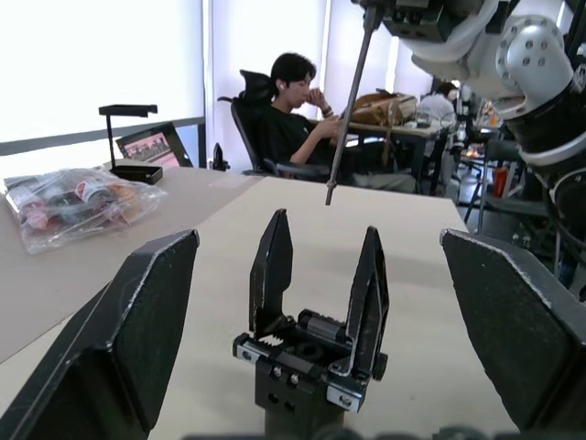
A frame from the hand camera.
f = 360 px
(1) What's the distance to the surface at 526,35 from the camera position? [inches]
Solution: 9.9
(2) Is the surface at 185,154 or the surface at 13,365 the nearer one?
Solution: surface at 13,365
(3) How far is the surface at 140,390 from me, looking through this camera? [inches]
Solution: 2.5
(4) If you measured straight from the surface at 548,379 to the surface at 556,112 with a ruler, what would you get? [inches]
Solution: 11.2
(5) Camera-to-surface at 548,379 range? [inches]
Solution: 2.4
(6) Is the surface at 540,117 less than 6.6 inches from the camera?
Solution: No
